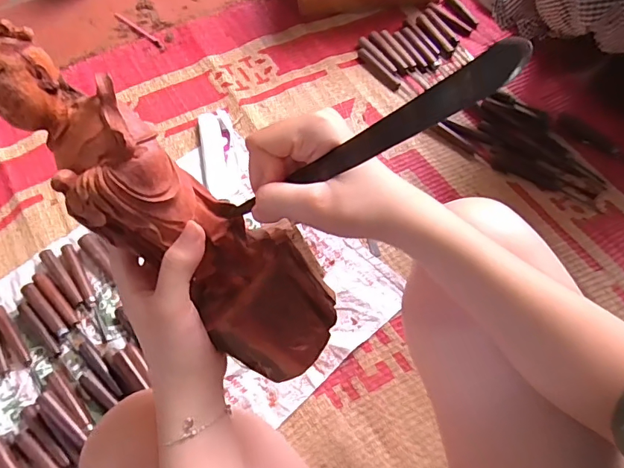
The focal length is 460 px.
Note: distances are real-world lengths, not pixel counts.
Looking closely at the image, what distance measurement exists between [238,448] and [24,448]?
19.20 inches

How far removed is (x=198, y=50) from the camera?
3.181ft

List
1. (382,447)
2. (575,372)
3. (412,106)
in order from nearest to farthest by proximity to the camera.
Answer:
(412,106) < (575,372) < (382,447)

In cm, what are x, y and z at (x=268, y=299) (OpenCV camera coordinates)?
(-2.7, 4.1, 29.0)

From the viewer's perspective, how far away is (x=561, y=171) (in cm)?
78.8

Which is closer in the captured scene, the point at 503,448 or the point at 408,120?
the point at 408,120

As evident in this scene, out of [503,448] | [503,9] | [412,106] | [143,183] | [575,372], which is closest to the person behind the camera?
[412,106]

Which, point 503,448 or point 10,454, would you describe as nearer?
point 503,448

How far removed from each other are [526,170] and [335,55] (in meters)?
0.443

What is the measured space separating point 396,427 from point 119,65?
2.914 ft

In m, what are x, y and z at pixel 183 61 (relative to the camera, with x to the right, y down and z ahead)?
(-0.268, -0.362, 0.963)

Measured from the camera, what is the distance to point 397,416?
64.8 centimetres

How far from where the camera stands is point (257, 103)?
0.901 metres

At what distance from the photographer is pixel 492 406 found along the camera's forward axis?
1.159 feet

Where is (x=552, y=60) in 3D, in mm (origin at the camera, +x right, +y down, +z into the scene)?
(476, -343, 885)

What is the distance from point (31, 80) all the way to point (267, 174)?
0.137 m

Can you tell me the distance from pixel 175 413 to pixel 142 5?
3.456ft

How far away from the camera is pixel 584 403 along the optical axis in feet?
1.001

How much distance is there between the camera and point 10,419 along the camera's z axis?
2.205 ft

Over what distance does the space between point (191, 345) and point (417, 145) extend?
0.661m

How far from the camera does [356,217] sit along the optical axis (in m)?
0.257

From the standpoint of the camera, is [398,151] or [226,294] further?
[398,151]

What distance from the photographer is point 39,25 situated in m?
1.047
